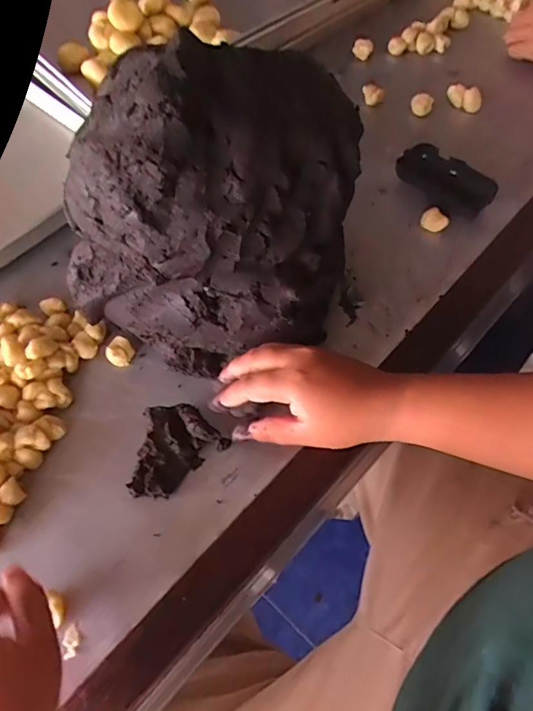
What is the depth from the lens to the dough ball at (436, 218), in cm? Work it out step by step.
Edges: (423, 212), (443, 230)
True size across the view: about 2.9 cm
Apparent size = sqrt((443 - 423)^2 + (230 - 212)^2) = 27 px
Focal length: about 500 px
Distance = focal length * true size / apparent size = 500 * 2.9 / 27 = 53.7 cm
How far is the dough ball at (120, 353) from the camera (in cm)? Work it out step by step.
Edges: (128, 340), (109, 362)
True size across the view: about 2.9 cm
Apparent size = sqrt((128 - 109)^2 + (362 - 340)^2) = 29 px
Distance = focal length * true size / apparent size = 500 * 2.9 / 29 = 50.0 cm
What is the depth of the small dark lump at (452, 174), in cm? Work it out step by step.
Edges: (401, 155), (492, 201)
True size across the view: about 11.4 cm
Apparent size = sqrt((492 - 401)^2 + (201 - 155)^2) = 102 px
Distance = focal length * true size / apparent size = 500 * 11.4 / 102 = 55.9 cm
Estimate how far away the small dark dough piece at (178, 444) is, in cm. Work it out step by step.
Edges: (141, 445), (231, 445)
True size across the view: about 7.8 cm
Apparent size = 231 - 141 = 90 px
Distance = focal length * true size / apparent size = 500 * 7.8 / 90 = 43.3 cm
